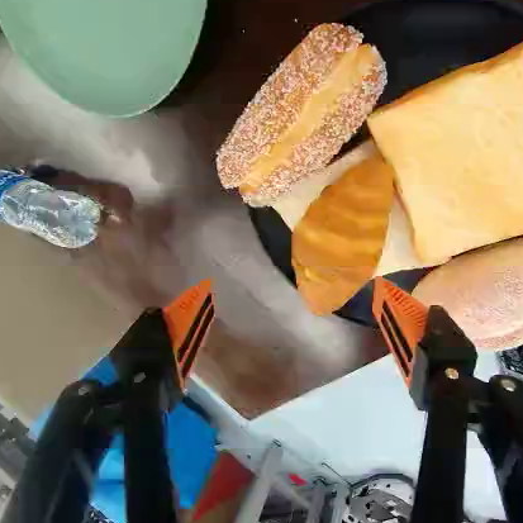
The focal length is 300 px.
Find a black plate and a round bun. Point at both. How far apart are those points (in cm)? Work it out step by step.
Black plate: pixel (428, 34), depth: about 18.0 cm
Round bun: pixel (504, 289), depth: about 18.4 cm
Offset in the image plane: about 16.1 cm
Depth offset = 18.4 - 18.0 = 0.4 cm
Total distance = sqrt(offset in the image plane^2 + depth offset^2) = sqrt(16.1^2 + 0.4^2) = 16.1 cm
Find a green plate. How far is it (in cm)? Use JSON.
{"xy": [96, 0], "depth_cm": 24.6}
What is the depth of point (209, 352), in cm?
42.4
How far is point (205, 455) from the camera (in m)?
1.967
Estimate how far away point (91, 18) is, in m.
0.255
